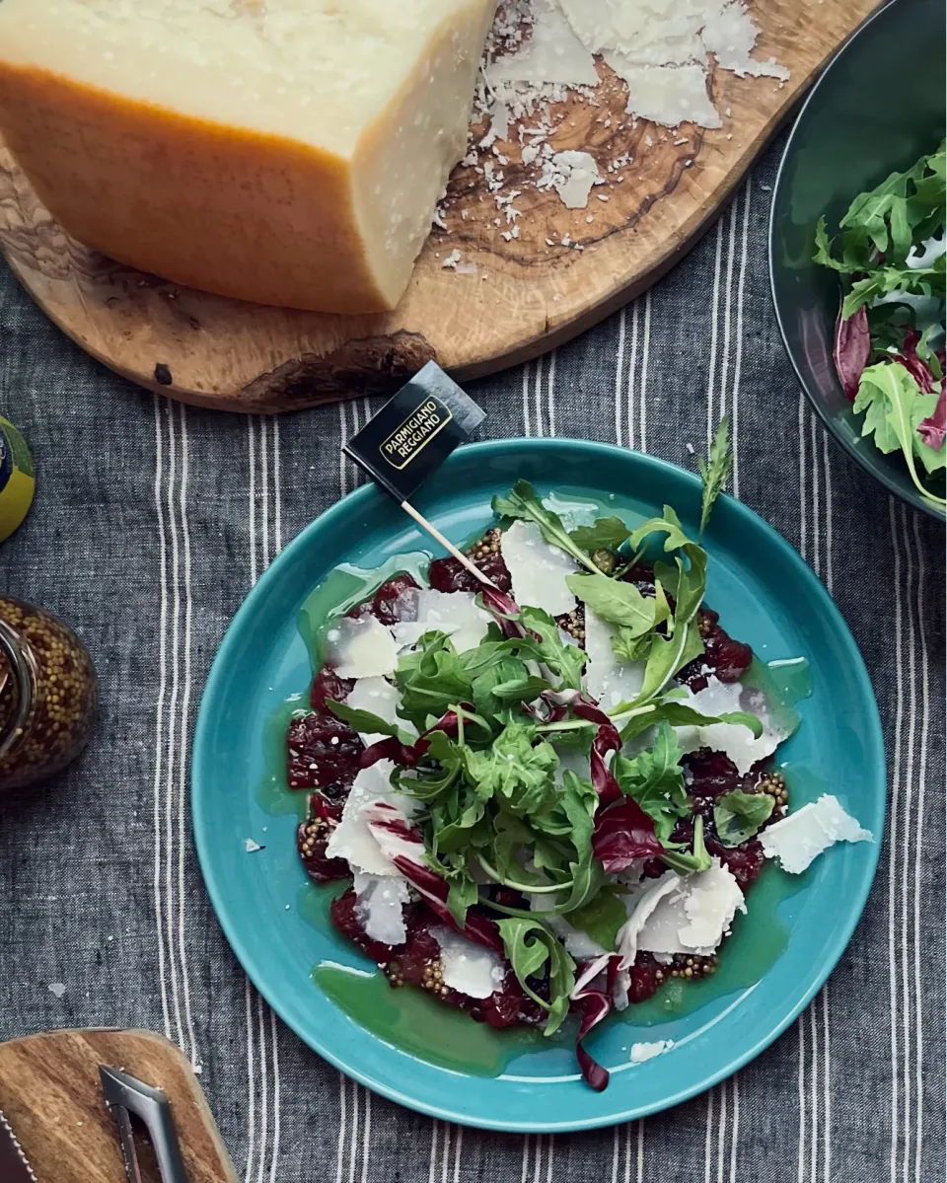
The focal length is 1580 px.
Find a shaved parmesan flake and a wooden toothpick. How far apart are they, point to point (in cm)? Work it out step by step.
Shaved parmesan flake: pixel (733, 731), depth ≈ 60.9 cm
Wooden toothpick: pixel (446, 543), depth ≈ 61.9 cm
Gap in the image plane ≈ 13.3 cm
Depth gap = 61.9 − 60.9 = 1.0 cm
Total distance = √(gap in the image plane² + depth gap²) = √(13.3² + 1.0²) = 13.3 cm
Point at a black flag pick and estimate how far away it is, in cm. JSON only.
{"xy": [416, 443], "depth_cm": 61.8}
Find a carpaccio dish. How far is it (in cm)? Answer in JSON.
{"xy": [546, 775], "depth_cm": 56.9}
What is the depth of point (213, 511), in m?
0.642
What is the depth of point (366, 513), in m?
0.632
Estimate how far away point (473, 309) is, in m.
0.619
